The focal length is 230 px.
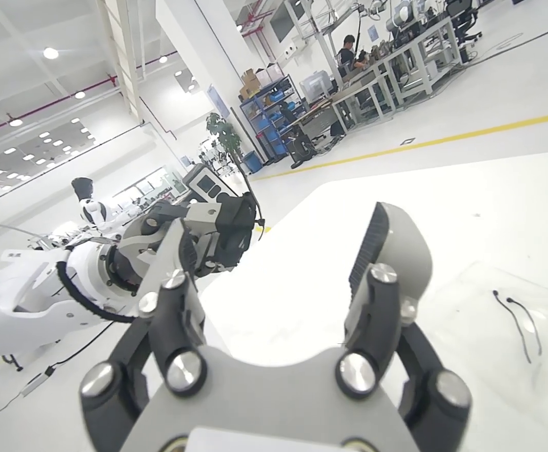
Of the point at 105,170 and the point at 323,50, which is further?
the point at 105,170

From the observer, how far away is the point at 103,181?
19.623ft

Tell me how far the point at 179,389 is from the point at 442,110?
3509 millimetres

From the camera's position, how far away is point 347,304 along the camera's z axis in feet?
1.197

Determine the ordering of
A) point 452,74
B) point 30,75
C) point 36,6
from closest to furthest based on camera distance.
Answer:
point 452,74 → point 36,6 → point 30,75

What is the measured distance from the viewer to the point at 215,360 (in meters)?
0.065

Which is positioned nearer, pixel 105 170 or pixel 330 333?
pixel 330 333

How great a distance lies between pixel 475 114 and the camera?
2113 mm

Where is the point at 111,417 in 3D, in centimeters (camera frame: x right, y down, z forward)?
(-4.1, 4.8, 6.2)

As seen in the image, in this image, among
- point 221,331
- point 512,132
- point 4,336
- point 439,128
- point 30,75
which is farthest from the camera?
point 30,75

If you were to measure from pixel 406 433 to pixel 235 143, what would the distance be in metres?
5.876

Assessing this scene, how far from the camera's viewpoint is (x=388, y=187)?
57.1 cm

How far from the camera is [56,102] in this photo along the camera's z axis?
5628mm

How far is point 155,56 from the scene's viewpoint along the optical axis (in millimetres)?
5812

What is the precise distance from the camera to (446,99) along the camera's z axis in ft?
9.169

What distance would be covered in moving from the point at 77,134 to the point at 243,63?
490.5 centimetres

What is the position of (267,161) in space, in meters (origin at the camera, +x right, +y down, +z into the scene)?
(-0.155, -1.548, 5.289)

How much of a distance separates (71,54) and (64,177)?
9.359 ft

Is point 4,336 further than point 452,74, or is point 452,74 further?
point 452,74

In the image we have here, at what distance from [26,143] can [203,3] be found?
5367 millimetres

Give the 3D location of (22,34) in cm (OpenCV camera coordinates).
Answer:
(-464.3, -355.8, 394.8)

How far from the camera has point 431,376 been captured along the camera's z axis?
68 mm

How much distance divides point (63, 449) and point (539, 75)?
15.677ft
